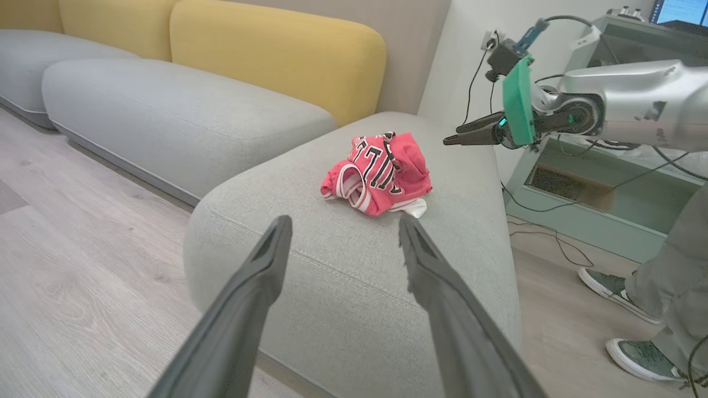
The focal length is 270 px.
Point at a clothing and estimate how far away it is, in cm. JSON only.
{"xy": [379, 178], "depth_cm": 41.1}
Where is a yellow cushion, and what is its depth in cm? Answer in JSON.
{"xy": [308, 56], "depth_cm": 114.5}
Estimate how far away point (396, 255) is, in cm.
39.1
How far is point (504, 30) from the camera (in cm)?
122.7
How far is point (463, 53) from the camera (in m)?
1.33
